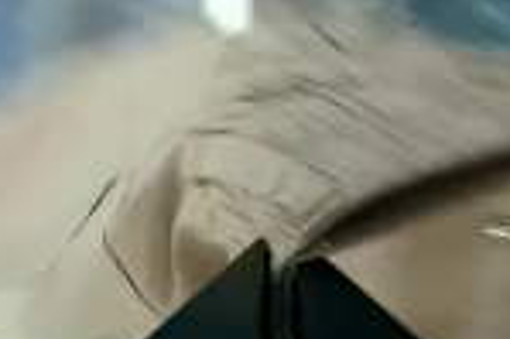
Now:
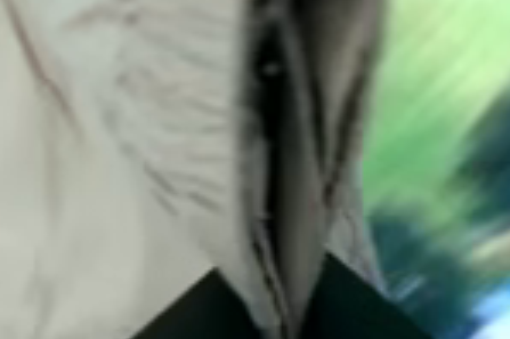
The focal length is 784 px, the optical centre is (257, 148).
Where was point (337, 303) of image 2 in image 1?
on the gripper
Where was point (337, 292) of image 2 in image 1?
on the gripper
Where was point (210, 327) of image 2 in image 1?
on the gripper
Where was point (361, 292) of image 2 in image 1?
on the gripper
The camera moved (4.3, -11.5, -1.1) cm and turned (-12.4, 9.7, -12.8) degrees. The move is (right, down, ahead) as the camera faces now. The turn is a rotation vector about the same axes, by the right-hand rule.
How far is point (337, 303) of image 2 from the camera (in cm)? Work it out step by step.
In image 1: it moves with the camera, so can't triangulate
Depth by eye ≈ 12.8 cm
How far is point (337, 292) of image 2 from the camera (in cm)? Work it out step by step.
In image 1: it moves with the camera, so can't triangulate
Depth by eye ≈ 13.2 cm
